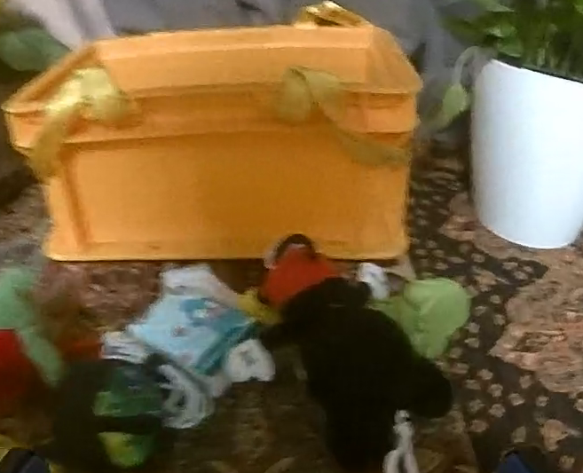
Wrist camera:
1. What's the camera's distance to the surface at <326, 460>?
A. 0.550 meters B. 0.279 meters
B. 0.279 meters
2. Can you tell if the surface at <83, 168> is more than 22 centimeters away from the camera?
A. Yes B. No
A. Yes
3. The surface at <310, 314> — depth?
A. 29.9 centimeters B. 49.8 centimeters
A. 29.9 centimeters
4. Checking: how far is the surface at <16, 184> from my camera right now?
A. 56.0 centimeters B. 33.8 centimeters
A. 56.0 centimeters
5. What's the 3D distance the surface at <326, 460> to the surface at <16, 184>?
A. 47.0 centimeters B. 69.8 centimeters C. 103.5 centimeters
A. 47.0 centimeters
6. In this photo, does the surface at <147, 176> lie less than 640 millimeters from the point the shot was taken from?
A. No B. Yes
B. Yes
